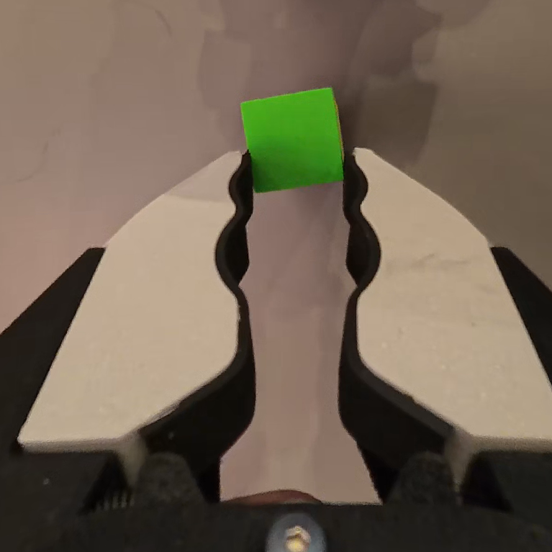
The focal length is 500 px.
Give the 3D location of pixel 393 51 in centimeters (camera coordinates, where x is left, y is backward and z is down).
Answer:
(-4.7, -18.7, -9.2)

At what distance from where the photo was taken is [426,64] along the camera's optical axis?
18.7 centimetres

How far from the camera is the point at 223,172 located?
0.368 feet

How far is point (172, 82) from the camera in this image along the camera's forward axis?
0.204 m

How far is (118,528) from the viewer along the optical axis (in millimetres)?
56

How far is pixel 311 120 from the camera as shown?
0.420ft

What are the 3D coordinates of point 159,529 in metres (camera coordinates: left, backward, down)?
(0.011, -0.056, 0.024)

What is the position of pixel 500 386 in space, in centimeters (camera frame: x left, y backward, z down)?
(-3.1, -7.0, 1.4)

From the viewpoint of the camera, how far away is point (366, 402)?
0.240 feet

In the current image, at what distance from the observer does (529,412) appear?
6.7 cm

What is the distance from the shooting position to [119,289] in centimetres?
8.7

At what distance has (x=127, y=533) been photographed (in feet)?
0.182
